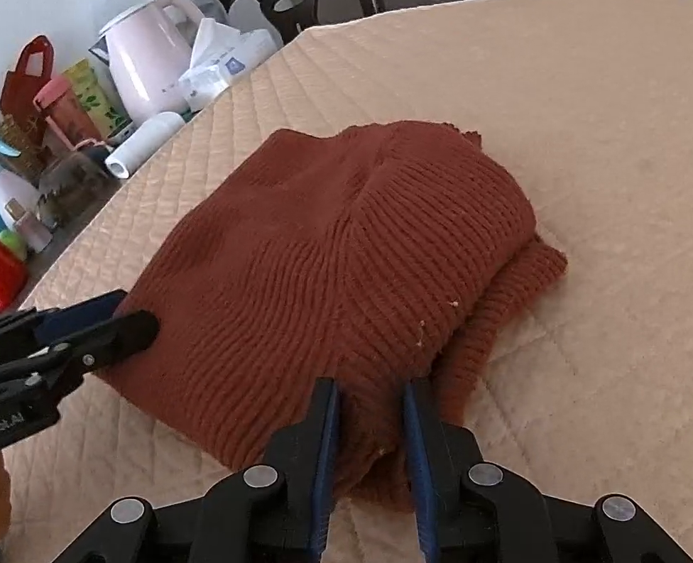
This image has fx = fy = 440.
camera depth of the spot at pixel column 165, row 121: 55.6 centimetres
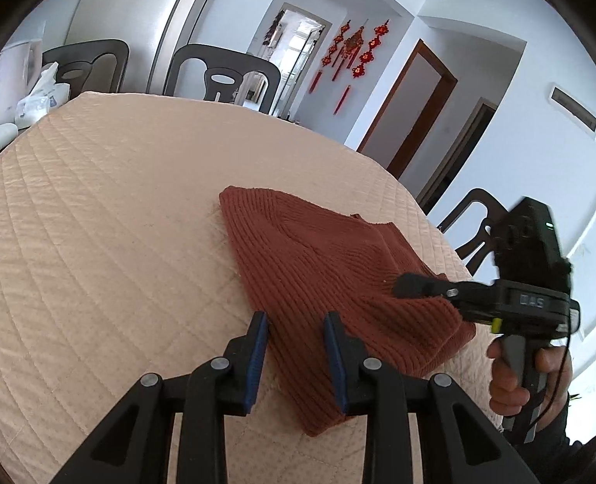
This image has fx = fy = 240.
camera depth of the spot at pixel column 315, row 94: 294.1 centimetres
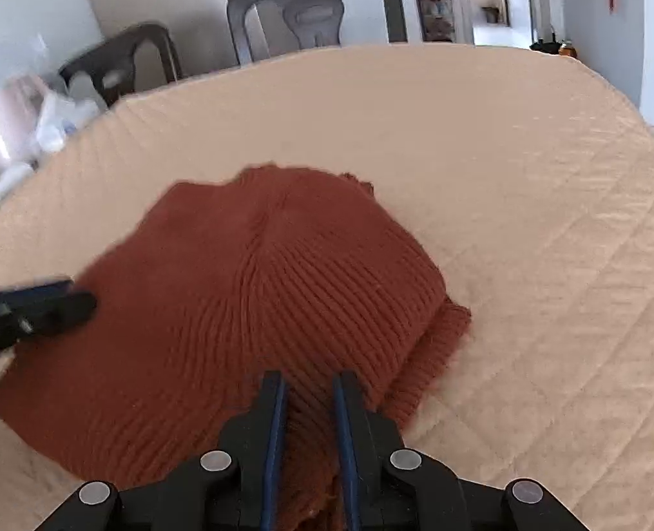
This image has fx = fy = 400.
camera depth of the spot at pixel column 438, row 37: 285.1 centimetres
